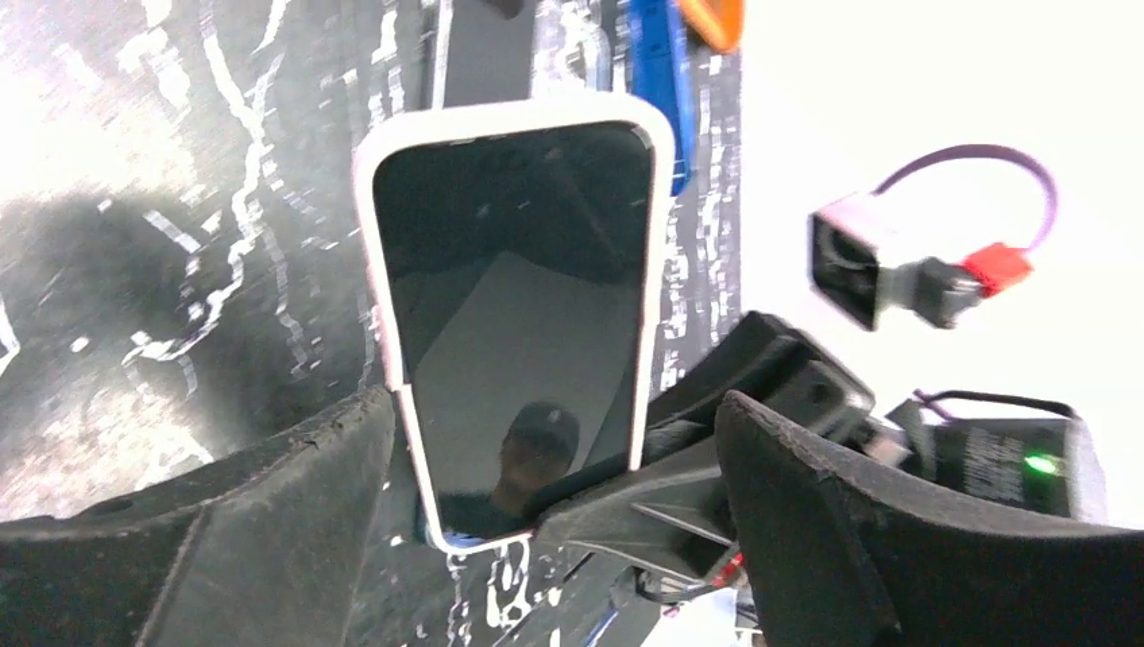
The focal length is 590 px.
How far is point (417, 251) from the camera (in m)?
0.135
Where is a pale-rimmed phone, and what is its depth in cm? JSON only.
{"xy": [514, 201], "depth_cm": 13.6}
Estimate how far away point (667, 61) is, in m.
0.439
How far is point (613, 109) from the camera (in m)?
0.133
